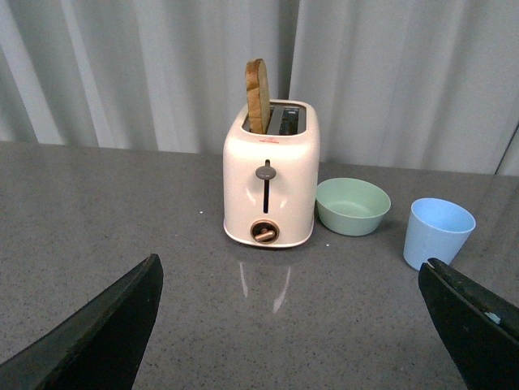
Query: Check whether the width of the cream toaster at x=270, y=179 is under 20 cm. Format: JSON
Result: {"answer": true}
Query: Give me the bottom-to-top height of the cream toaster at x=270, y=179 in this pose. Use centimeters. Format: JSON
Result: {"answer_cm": 17.0}
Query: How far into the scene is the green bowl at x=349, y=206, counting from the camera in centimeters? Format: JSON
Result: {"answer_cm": 56.7}
